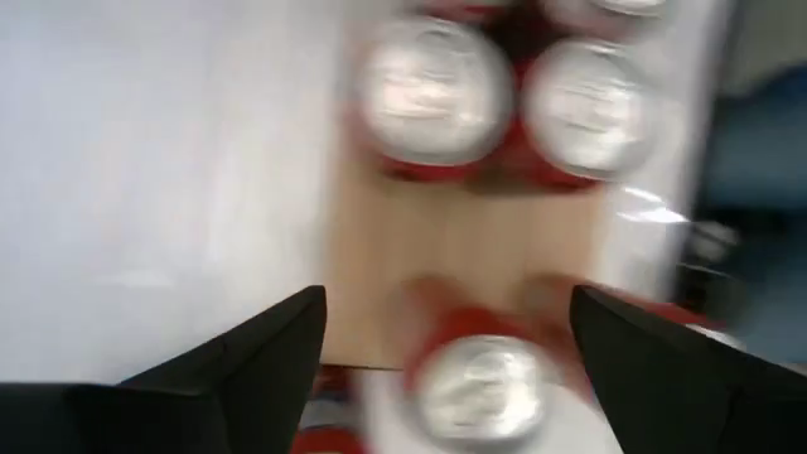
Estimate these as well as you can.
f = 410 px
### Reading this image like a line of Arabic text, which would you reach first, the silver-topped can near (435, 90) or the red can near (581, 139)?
the red can

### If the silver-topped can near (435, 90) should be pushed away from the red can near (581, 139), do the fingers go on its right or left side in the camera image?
right

